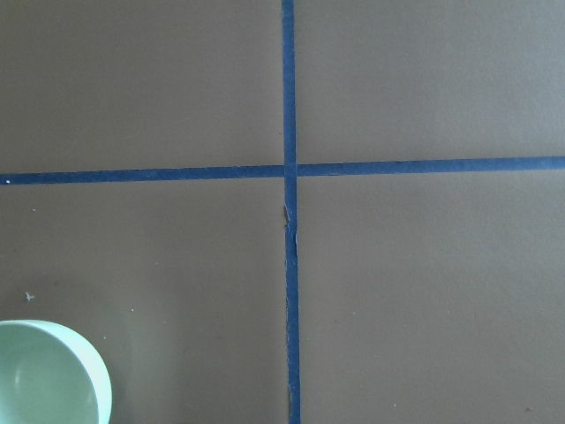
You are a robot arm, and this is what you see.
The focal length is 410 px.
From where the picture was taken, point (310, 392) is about 0.339 m away.
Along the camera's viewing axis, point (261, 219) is 0.344 m out.
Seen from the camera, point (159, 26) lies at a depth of 0.352 m.
